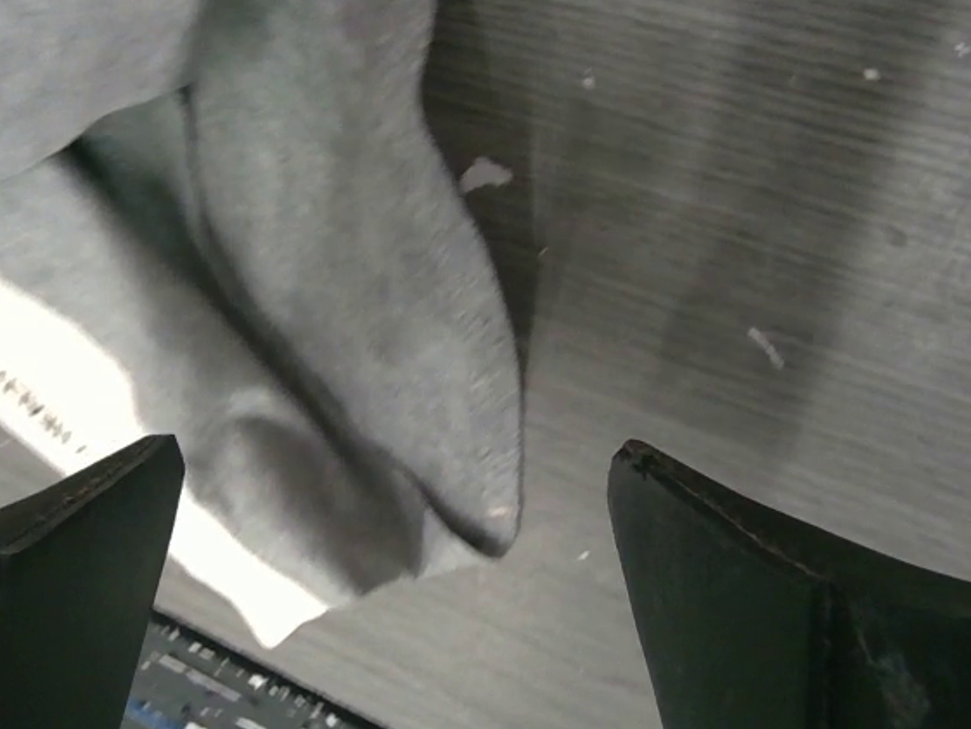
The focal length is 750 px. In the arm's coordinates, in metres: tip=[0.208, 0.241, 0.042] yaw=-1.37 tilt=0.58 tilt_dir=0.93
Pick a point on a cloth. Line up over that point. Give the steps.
Cloth: at (57, 87)
Going straight down, the gripper lands at: (443, 387)
Offset right in the image ≈ -0.082 m
Offset up in the image ≈ 0.065 m
Image right, in the arm's axes = (cos(yaw), sin(yaw)) = (cos(-1.37), sin(-1.37)) = (0.199, -0.980)
Image up, in the arm's axes = (-sin(yaw), cos(yaw)) = (0.980, 0.199)
Move = offset right × image right + offset up × image up = -0.082 × (0.199, -0.980) + 0.065 × (0.980, 0.199) = (0.047, 0.093) m
Goal = tip + move = (0.208, 0.241) + (0.047, 0.093) = (0.255, 0.334) m
Length of the move = √(0.047² + 0.093²) = 0.104 m
Lined up to begin with (within 0.02 m)? 0.104 ≥ 0.02, so no
